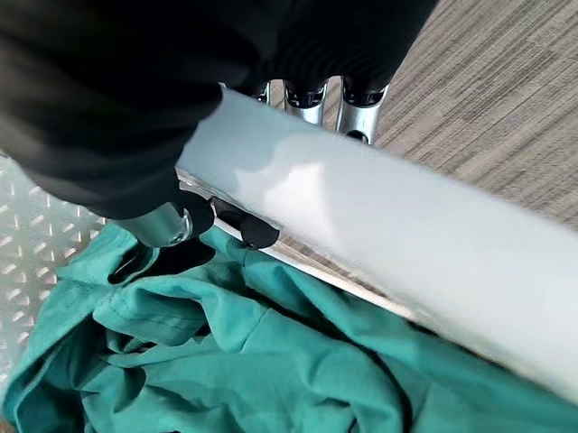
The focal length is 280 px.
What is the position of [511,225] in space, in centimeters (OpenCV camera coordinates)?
(5.3, -0.1, 6.3)

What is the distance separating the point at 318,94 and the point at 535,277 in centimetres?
8.0

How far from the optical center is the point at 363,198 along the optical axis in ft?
0.222

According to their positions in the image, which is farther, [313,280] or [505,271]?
[313,280]

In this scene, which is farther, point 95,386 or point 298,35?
point 95,386

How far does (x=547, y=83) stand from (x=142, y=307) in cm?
89.8

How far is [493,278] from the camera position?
0.063m

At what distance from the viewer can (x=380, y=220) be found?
6.7 centimetres

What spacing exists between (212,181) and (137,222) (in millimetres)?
24

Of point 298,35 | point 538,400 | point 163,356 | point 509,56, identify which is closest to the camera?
point 298,35

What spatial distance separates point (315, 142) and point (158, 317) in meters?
0.117

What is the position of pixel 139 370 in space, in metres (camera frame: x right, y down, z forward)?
(-0.073, 0.078, 0.156)

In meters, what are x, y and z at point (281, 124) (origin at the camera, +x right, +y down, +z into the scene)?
(0.002, -0.027, 0.074)

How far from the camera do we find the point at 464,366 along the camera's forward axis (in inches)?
4.01

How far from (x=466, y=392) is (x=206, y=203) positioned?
116 millimetres

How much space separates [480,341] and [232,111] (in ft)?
0.294

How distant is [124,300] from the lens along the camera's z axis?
0.137m

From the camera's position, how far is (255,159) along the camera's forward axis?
75 mm

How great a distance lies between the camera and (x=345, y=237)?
0.235 ft

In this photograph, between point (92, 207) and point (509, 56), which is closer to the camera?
point (92, 207)

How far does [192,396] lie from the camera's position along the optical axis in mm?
139

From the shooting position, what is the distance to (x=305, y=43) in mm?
65

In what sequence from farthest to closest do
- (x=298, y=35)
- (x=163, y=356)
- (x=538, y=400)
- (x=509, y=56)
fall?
1. (x=509, y=56)
2. (x=163, y=356)
3. (x=538, y=400)
4. (x=298, y=35)
